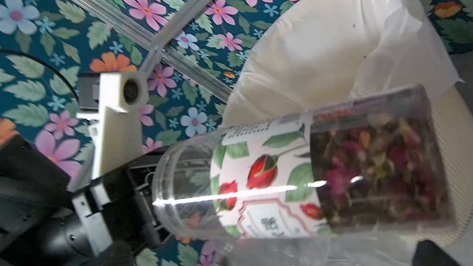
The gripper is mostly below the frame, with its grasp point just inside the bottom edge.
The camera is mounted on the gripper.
fingertip plane to the reddish-brown dried flower tea at pixel x=382, y=172 = 3 cm
